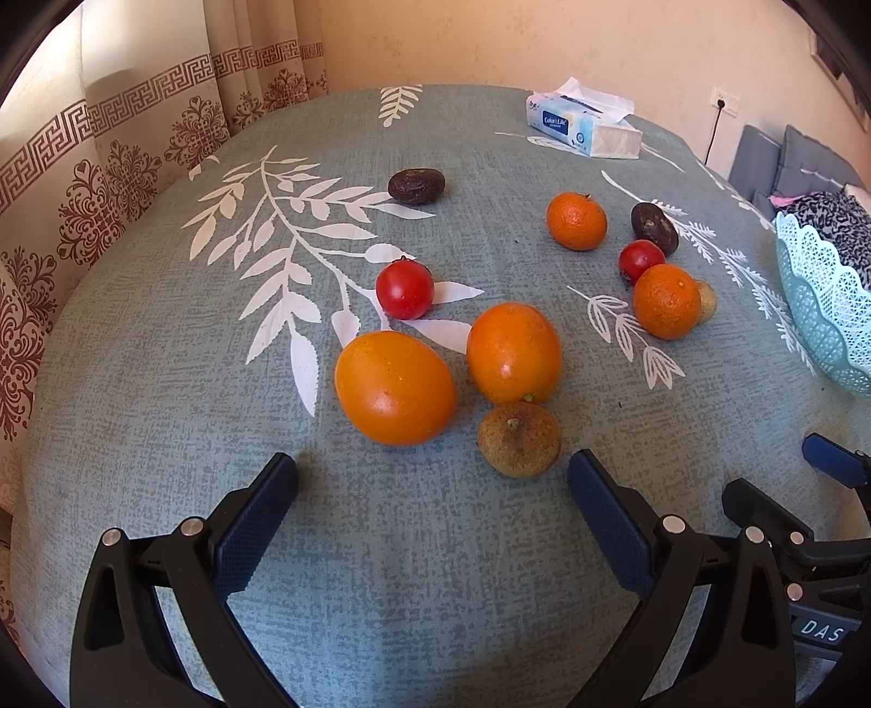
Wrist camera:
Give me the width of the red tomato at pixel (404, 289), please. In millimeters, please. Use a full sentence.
To fit around the red tomato at pixel (404, 289), the fingers should spread 26 millimeters.

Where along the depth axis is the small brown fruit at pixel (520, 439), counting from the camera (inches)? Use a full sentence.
The estimated depth of the small brown fruit at pixel (520, 439) from the camera is 3.9 inches.

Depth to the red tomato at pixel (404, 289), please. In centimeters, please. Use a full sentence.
The estimated depth of the red tomato at pixel (404, 289) from the camera is 14.2 centimeters.

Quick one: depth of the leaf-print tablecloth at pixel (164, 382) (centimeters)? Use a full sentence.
The z-distance from the camera to the leaf-print tablecloth at pixel (164, 382) is 13.2 centimeters.

